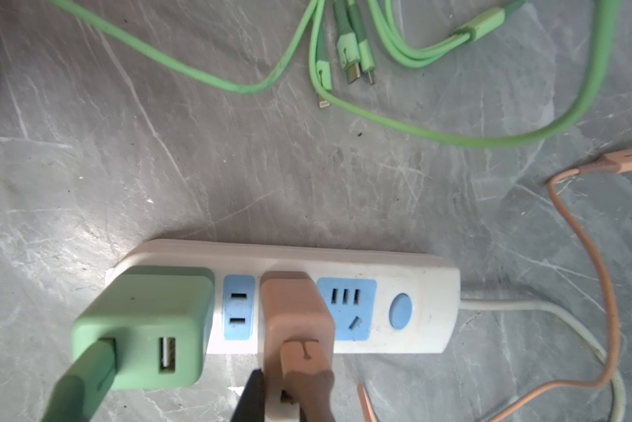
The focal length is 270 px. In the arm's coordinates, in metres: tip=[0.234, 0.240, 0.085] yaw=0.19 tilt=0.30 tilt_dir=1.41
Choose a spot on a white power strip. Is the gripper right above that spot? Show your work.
White power strip: at (421, 276)
Spot straight below the gripper: (278, 379)
Error right in the image ≈ 0.087 m
Error up in the image ≈ 0.016 m
Image right, in the arm's axes = (cos(yaw), sin(yaw)) = (cos(0.19), sin(0.19)) = (0.982, 0.189)
Image up, in the arm's axes = (-sin(yaw), cos(yaw)) = (-0.189, 0.982)
Move = error right * image right + error up * image up = 0.087 * (0.982, 0.189) + 0.016 * (-0.189, 0.982) = (0.082, 0.032) m
New position = tip + move = (0.234, 0.240) + (0.082, 0.032) = (0.316, 0.272) m
Length of the move = sqrt(0.082^2 + 0.032^2) = 0.088 m
Lined up (within 0.02 m)? 0.088 >= 0.02, so no
